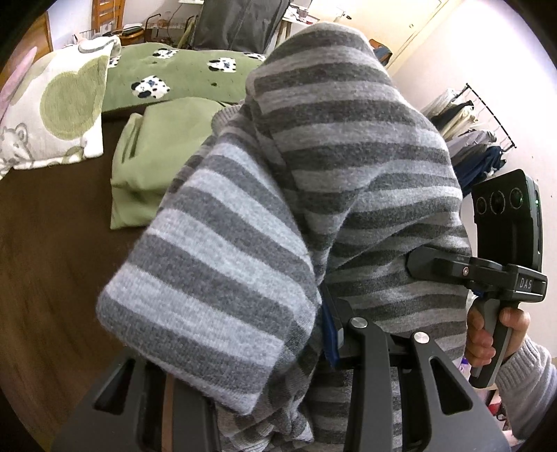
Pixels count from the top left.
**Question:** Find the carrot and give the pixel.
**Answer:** I can't spot any carrot.

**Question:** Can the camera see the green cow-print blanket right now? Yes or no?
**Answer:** Yes.

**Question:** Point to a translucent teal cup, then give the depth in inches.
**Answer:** The camera can't see the translucent teal cup from here.

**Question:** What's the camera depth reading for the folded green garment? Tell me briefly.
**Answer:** Roughly 12.6 in.

